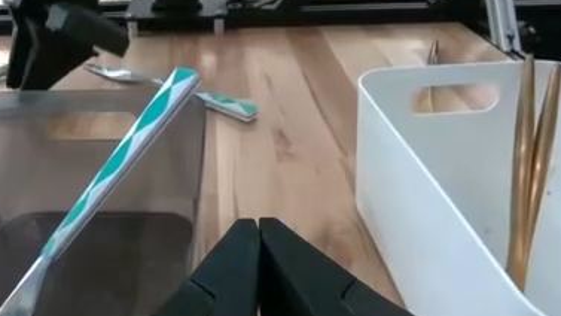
What's the camera depth reading for the spot at (406, 133)?
12.5 inches or so.
How far are the spot at (406, 133) and the spot at (326, 200) from each other?
Straight line: 2.6 inches.
What's the spatial distance between the spot at (340, 5) and the spot at (444, 3)?
About 4.9 inches apart.
For the spot at (170, 242) and the spot at (475, 14), whose distance to the camera is larger?
the spot at (475, 14)
Would the spot at (326, 200) be more than 6 inches from the camera in this shot?
yes
Which has the larger depth value, the spot at (113, 230) or the spot at (340, 5)?
The spot at (340, 5) is farther.
Measure the spot at (475, 14) to the spot at (113, 230), straight line.
Just about 20.5 inches.
The spot at (444, 3) — depth?
The camera is 24.5 inches from the spot at (444, 3).
